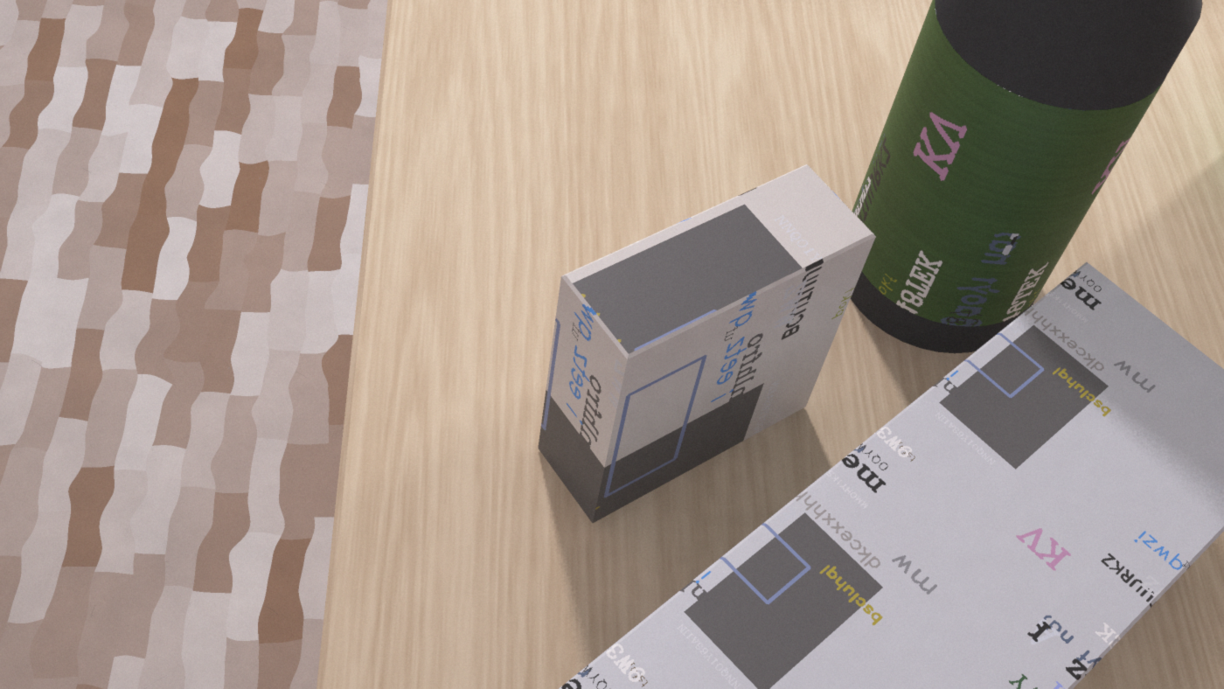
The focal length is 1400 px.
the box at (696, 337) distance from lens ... 35cm
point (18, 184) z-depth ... 135cm
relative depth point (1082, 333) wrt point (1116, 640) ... 5cm
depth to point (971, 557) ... 33cm
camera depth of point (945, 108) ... 39cm
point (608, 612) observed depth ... 39cm
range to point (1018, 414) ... 35cm
